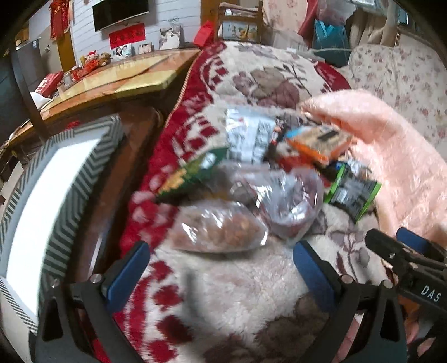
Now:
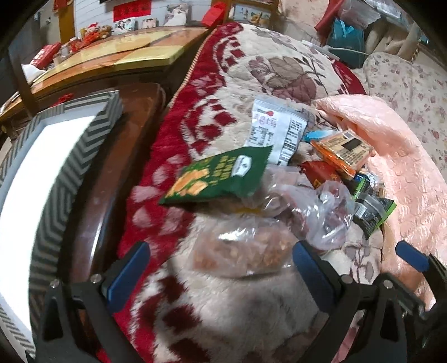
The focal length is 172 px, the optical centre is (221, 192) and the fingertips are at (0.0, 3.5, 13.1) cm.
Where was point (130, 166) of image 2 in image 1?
[130, 177]
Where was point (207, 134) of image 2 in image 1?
[193, 146]
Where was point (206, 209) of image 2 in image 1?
[187, 201]
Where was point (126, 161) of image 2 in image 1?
[128, 174]
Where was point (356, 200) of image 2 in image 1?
[338, 186]
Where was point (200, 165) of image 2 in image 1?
[183, 168]
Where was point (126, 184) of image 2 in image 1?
[128, 192]
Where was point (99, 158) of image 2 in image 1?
[106, 172]
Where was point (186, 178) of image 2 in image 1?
[172, 179]
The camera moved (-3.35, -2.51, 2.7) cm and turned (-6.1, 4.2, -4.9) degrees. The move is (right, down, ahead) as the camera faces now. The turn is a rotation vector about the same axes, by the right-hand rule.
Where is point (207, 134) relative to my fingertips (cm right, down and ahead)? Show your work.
Same point in image 1: (193, 146)
Lens distortion: small
Without the rotation = (193, 146) rotated by (6.1, -4.2, 4.9) degrees = (184, 122)
Shift in x = 184 - 207 = -23 px
Pixels from centre = 184 - 221 = -37 px
Depth = (focal length * move right - pixels from centre * move ahead) / shift = (172 * (-3.35) - (-37) * 2.7) / (-23) = (-576.2 - (-99.9)) / (-23) = -476.3 / (-23) = 20.7 cm
Right of the camera ≈ -1.7 cm
Down from the camera ≈ -7.3 cm
From the fingertips = (right, down, depth) - fingertips = (-1.7, -7.3, 20.7) - (0.0, 3.5, 13.1) = (-1.7, -10.8, 7.6) cm
Between the fingers? no
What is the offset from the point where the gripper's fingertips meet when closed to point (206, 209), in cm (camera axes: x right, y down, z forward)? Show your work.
Same point in image 1: (187, 201)
Lens distortion: small
Without the rotation = (187, 201) rotated by (6.1, -4.2, 4.9) degrees = (174, 179)
Shift in x = 174 - 206 = -32 px
Pixels from centre = 174 - 221 = -47 px
Depth = (focal length * move right - pixels from centre * move ahead) / shift = (172 * (-3.35) - (-47) * 2.7) / (-32) = (-576.2 - (-126.9)) / (-32) = -449.3 / (-32) = 14.0 cm
Right of the camera = (x - centre x) * depth / focal length = (206 - 221) * 14.0 / 172 = -1.2 cm
Down from the camera = (y - centre y) * depth / focal length = (209 - 192) * 14.0 / 172 = 1.4 cm
From the fingertips = (right, down, depth) - fingertips = (-1.2, 1.4, 14.0) - (0.0, 3.5, 13.1) = (-1.2, -2.1, 0.9) cm
Between the fingers? maybe
